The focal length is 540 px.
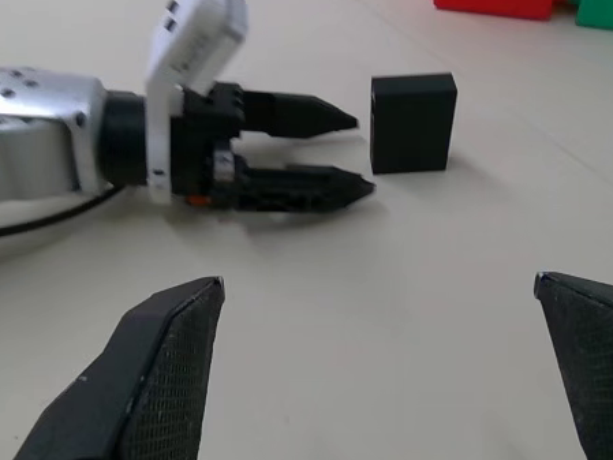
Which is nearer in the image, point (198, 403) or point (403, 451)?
point (198, 403)

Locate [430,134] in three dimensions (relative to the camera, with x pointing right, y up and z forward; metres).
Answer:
(0.072, 0.055, 0.310)

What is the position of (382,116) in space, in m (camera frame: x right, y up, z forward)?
(0.043, 0.064, 0.304)

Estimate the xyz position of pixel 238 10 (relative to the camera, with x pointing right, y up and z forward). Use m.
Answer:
(-0.032, 0.103, 0.256)

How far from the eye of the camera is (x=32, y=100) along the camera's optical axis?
26.5cm

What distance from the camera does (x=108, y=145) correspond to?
0.915 ft

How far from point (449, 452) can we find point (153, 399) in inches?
6.43

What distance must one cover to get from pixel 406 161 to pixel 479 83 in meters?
0.130

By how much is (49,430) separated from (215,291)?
0.042 m

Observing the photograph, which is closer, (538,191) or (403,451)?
(403,451)

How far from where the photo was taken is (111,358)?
7.0 centimetres

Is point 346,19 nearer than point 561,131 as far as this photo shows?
No

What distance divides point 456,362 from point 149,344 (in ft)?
0.604

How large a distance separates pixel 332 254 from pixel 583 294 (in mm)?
206

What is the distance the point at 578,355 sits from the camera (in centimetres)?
8.6

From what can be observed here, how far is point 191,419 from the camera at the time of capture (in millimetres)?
81

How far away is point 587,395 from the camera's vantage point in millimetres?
82

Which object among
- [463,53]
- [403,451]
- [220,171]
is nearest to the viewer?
[403,451]

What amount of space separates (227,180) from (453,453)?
0.166m

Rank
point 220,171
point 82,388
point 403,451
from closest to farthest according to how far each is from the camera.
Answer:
point 82,388
point 403,451
point 220,171

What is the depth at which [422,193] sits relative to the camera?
12.51 inches

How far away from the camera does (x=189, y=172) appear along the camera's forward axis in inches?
11.28

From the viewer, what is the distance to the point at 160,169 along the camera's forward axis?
0.923 feet
